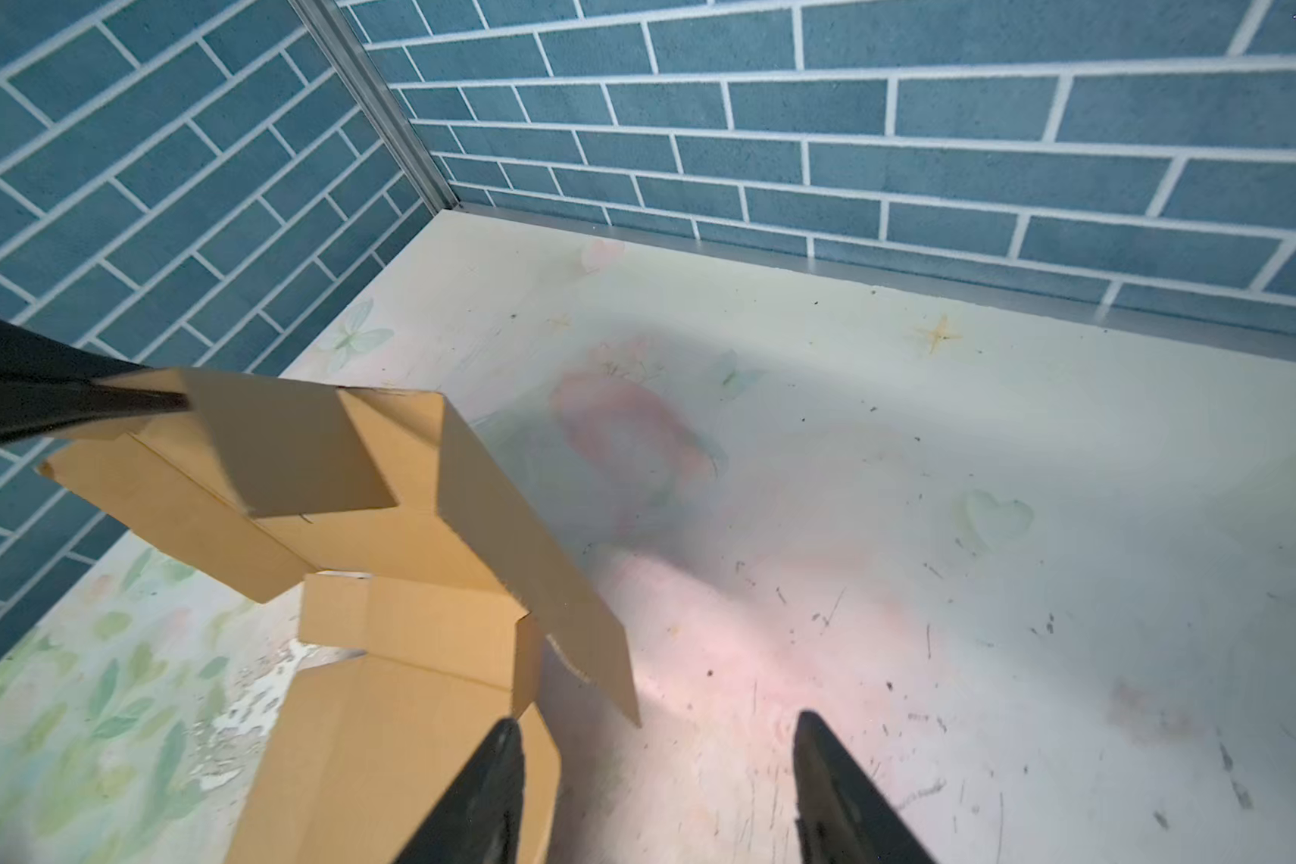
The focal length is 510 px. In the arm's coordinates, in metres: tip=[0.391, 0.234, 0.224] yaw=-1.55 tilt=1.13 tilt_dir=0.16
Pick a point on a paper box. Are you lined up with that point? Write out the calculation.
Paper box: at (381, 728)
Where the gripper would land if lowered vertically: (766, 814)
Error right in the picture ≈ -0.205 m
Error up in the picture ≈ 0.041 m
Picture right, in the arm's axes = (cos(yaw), sin(yaw)) = (cos(-1.55), sin(-1.55)) = (0.021, -1.000)
Picture up, in the arm's axes = (-sin(yaw), cos(yaw)) = (1.000, 0.021)
Move = error right × picture right + error up × picture up = -0.205 × (0.021, -1.000) + 0.041 × (1.000, 0.021) = (0.037, 0.206) m
Target = tip + move = (0.391, 0.234) + (0.037, 0.206) = (0.428, 0.440) m
Distance to move = √(0.037² + 0.206²) = 0.209 m
Lined up (within 0.02 m)? 0.209 ≥ 0.02, so no
